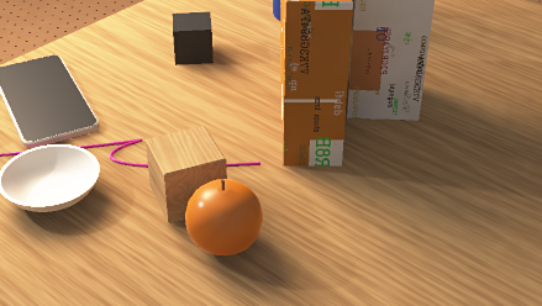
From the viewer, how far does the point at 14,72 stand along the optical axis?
2.903 ft

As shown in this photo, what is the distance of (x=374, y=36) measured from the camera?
2.539ft

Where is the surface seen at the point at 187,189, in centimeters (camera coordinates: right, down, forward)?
(-7.0, 3.0, 68.8)

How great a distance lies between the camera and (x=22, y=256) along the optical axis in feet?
2.201

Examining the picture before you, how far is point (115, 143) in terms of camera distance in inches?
31.15

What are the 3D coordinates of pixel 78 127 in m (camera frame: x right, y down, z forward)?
(-0.189, -0.025, 0.802)

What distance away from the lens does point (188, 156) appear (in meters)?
0.690

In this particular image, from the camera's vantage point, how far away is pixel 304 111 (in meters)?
0.730

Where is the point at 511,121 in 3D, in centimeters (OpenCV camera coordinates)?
(24.2, -3.2, 82.8)

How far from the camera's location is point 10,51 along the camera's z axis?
2.289 metres

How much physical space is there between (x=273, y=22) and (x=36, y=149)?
1.191 feet

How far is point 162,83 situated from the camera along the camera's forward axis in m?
0.884

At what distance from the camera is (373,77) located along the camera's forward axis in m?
0.801

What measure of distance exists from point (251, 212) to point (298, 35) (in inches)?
6.11
